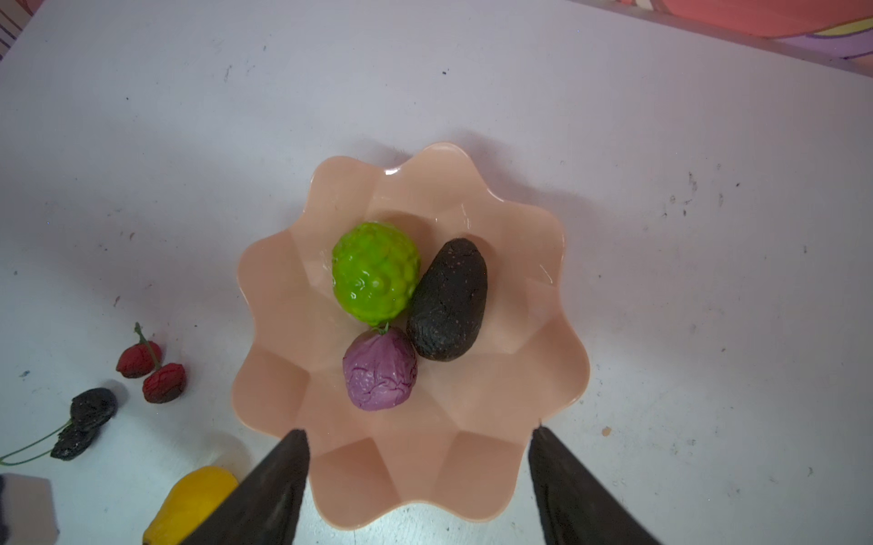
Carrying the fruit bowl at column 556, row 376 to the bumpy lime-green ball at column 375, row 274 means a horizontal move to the left in the frame.
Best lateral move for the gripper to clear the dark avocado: left.
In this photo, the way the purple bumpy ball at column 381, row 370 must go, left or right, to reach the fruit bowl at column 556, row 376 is right.
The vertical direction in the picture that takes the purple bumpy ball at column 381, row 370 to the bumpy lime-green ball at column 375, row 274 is up.
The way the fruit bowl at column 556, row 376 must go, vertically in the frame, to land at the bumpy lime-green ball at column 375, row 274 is up.
